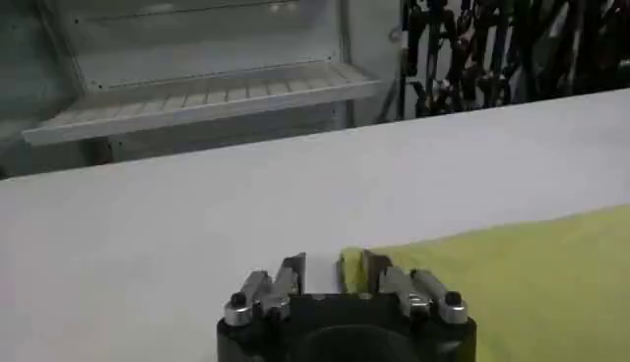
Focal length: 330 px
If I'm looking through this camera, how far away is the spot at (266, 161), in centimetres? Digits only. 38.4
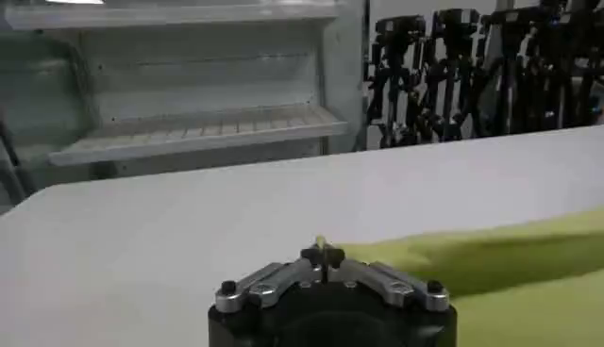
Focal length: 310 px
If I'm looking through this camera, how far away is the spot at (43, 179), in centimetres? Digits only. 87.1
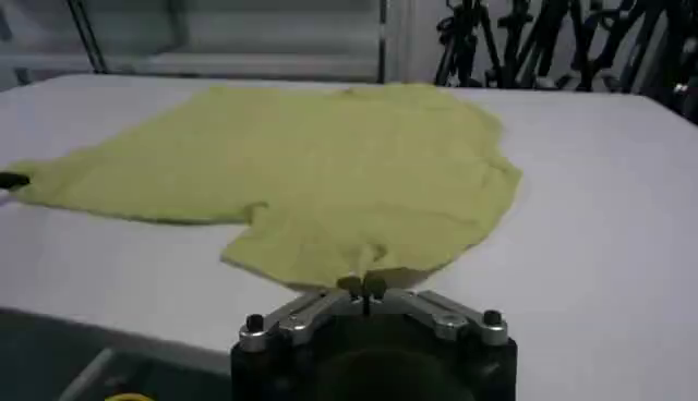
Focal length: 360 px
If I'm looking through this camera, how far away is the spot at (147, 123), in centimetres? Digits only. 54.4
